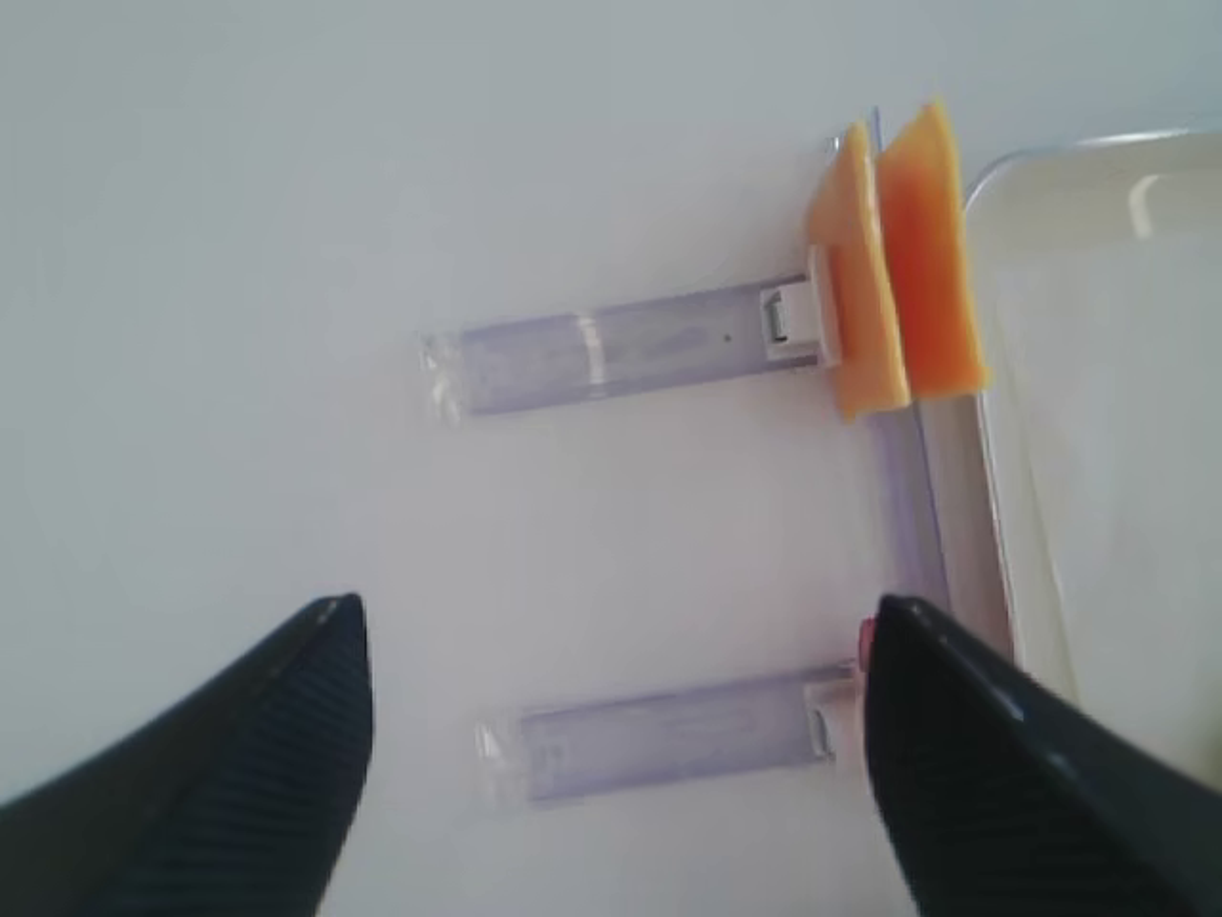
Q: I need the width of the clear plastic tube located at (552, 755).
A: 3.4 centimeters
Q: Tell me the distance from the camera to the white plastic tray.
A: 35.8 centimeters
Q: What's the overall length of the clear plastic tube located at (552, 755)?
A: 14.0 centimeters
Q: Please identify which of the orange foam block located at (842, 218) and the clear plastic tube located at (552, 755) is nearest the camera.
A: the orange foam block
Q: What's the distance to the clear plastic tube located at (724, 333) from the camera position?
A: 36.3 centimeters
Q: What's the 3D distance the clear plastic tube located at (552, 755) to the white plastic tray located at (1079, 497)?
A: 22.5 centimeters
